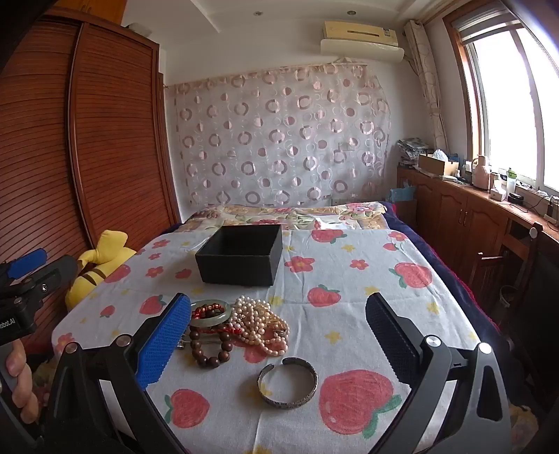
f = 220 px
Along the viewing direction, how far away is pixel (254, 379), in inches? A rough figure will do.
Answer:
7 inches.
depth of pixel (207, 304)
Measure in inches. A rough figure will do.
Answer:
Somewhere near 11 inches.
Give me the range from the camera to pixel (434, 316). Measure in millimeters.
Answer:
Looks like 225 millimeters.
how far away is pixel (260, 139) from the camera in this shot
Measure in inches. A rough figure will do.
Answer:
Roughly 80 inches from the viewpoint.
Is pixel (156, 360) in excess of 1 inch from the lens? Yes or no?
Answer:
yes
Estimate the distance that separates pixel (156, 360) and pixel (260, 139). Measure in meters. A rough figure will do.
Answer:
roughly 2.21 meters
